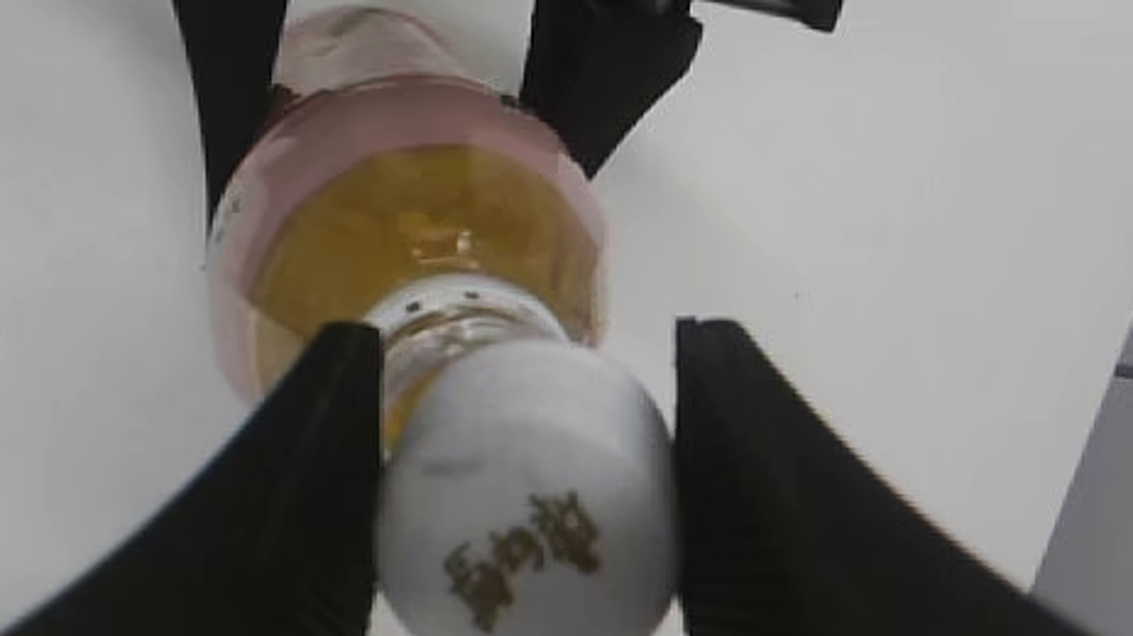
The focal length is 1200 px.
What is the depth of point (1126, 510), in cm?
56.0
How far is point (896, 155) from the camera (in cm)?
49.9
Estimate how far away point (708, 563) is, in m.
0.103
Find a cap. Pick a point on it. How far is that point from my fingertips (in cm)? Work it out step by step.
Where the fingertips would meet: at (532, 420), depth ≈ 12.1 cm
Cap: at (524, 536), depth ≈ 11.1 cm
Forward = object depth - fingertip depth = 11.1 - 12.1 = -1.0 cm
Right of the fingertips ≈ -0.1 cm
Down from the fingertips ≈ 0.8 cm
Distance = sqrt(forward^2 + right^2 + down^2) = sqrt((-1.0)^2 + (-0.1)^2 + 0.8^2) = 1.3 cm
